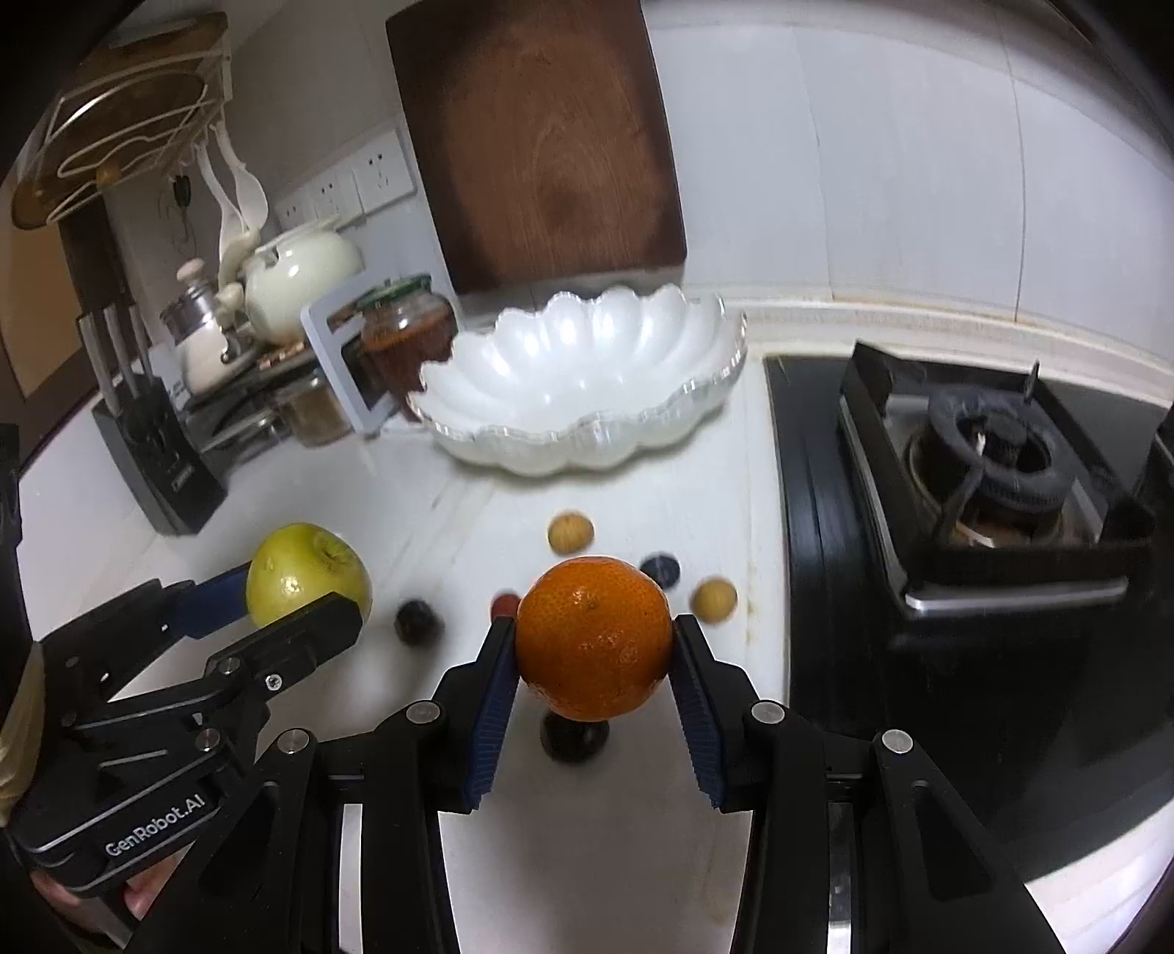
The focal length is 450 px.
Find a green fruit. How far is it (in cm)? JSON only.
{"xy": [299, 564], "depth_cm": 12.4}
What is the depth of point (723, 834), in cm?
14.2
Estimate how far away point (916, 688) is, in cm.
15.7
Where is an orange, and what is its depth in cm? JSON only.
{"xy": [593, 637], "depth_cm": 10.4}
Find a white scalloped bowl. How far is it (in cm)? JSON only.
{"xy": [577, 382], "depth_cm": 43.2}
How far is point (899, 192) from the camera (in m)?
0.293
